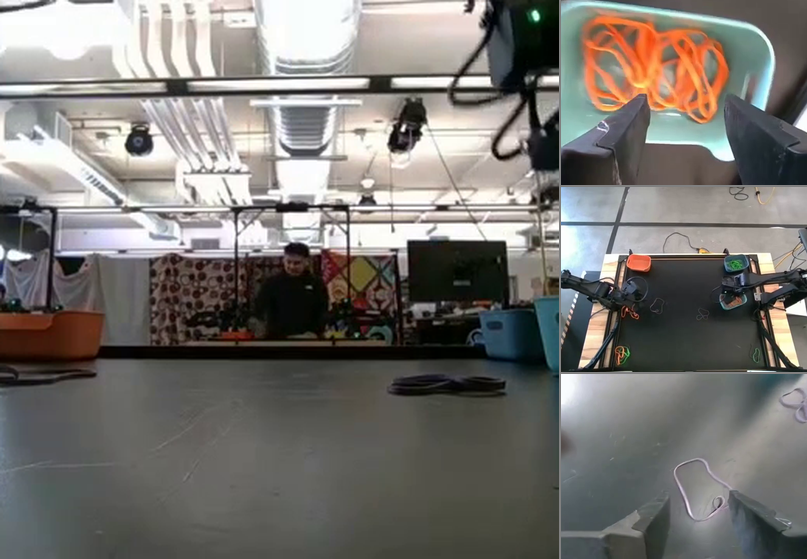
lens-to-teal basket at column 650, row 73 distance: 0.176 metres
the teal basket at column 650, row 73 side relative to gripper (left/right): Left
